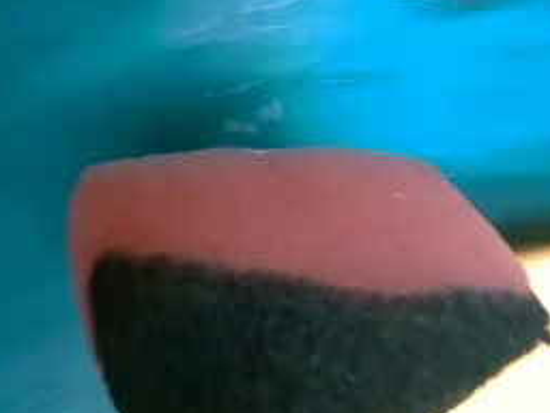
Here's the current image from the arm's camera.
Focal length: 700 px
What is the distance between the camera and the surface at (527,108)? The estimated depth of the surface at (527,108) from the camera is 158 millimetres.
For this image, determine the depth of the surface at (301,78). The range from the camera to the surface at (301,78) is 146 millimetres.
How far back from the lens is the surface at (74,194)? The distance from the camera to the surface at (74,194) comes out to 144 millimetres.
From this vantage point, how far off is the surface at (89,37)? Judging by eye, the surface at (89,37) is 135 millimetres from the camera.
